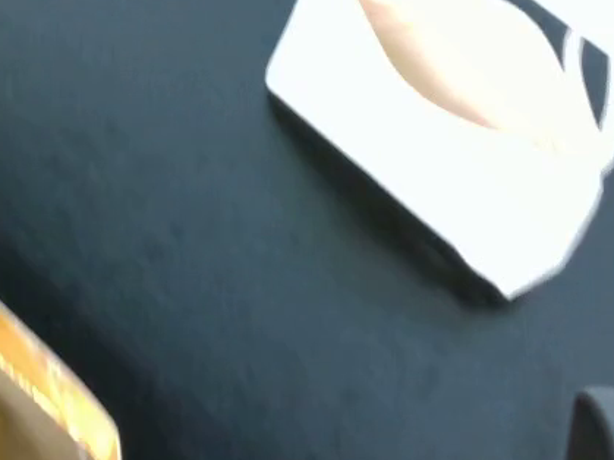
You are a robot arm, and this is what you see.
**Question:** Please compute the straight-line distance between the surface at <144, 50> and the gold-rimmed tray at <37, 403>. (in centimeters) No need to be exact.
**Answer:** about 24 centimetres

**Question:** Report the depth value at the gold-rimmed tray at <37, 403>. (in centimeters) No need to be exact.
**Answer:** about 43 centimetres

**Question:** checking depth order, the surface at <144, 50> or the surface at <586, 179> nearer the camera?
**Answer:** the surface at <586, 179>

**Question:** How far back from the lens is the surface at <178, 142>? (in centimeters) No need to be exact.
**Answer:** about 53 centimetres

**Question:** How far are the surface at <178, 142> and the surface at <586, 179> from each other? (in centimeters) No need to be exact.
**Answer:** about 23 centimetres

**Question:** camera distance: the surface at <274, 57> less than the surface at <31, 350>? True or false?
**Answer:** false

